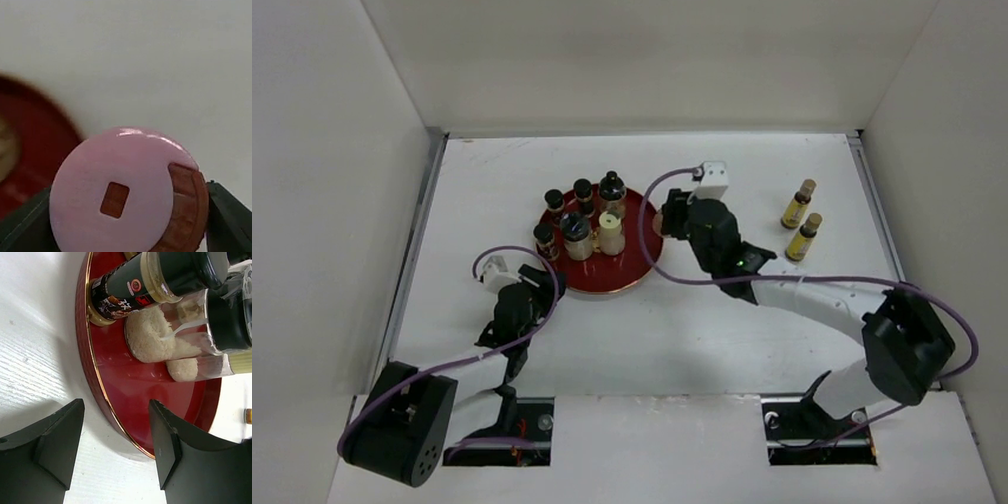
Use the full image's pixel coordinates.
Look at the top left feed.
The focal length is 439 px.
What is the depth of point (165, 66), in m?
0.381
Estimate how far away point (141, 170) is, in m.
0.124
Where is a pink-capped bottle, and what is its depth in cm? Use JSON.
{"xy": [126, 215], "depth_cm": 12.2}
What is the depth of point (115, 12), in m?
0.417
